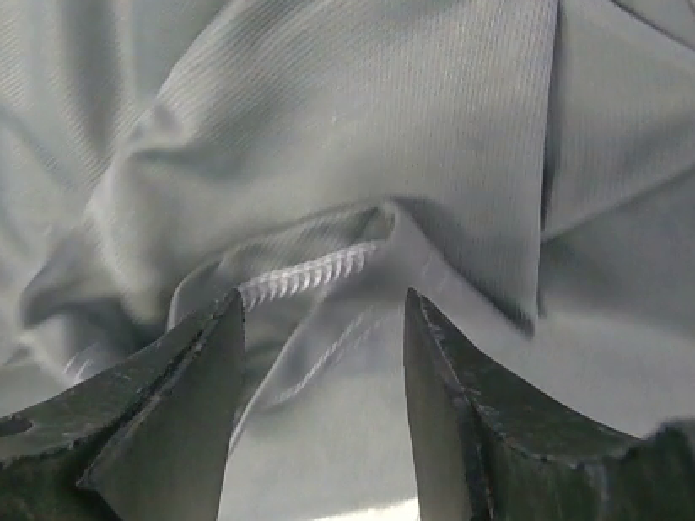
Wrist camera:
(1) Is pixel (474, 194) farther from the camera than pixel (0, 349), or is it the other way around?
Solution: pixel (0, 349)
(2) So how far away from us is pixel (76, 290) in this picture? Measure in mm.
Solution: 186
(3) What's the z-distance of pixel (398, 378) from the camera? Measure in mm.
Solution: 195
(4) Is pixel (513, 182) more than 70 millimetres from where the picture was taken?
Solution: Yes
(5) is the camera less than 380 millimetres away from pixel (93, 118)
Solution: Yes
